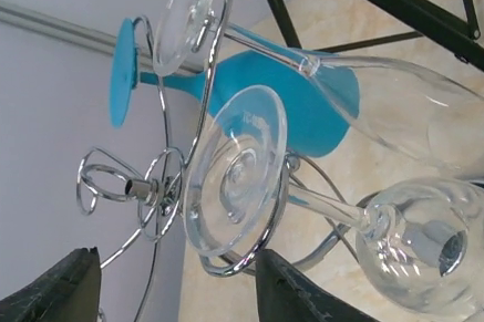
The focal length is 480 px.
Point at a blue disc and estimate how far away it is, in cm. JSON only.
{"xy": [123, 81], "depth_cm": 31.5}
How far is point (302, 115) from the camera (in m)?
0.35
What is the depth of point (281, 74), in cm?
34.8
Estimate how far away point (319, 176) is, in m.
0.63
